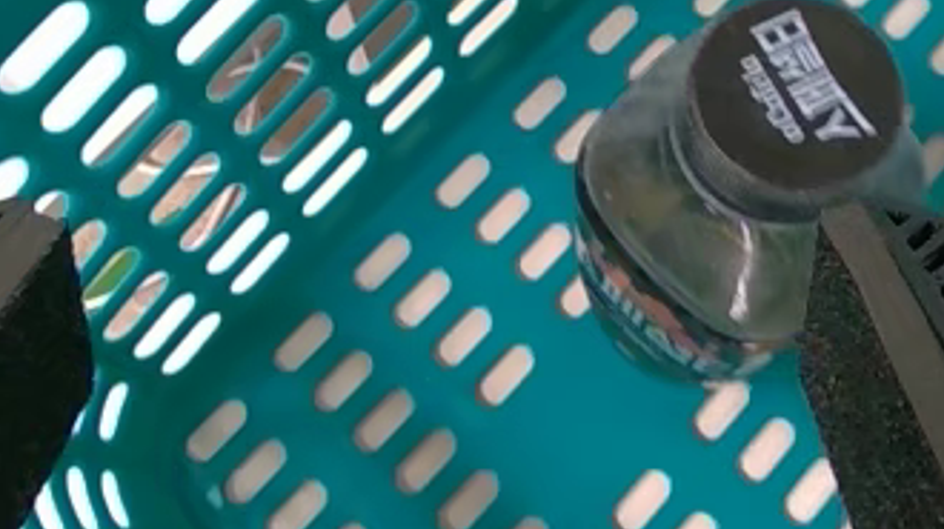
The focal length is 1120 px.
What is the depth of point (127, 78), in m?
0.24
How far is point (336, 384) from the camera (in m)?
0.35
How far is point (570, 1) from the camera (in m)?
0.38
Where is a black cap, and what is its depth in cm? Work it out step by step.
Pixel: (790, 118)
Edge pixels: (685, 108), (902, 108)
Apparent span = 902 - 685 = 217 px
Physical span ≈ 3.8 cm
Distance = focal length * physical span / apparent span = 1120 * 3.8 / 217 = 19.6 cm
